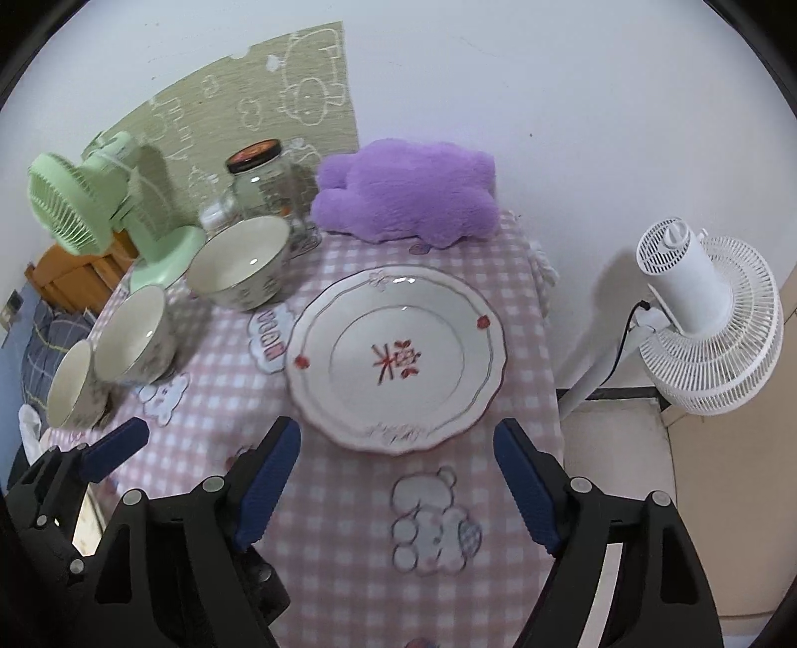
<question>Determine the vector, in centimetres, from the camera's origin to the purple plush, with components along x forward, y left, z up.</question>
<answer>[30.9, 0.5, 16.6]</answer>
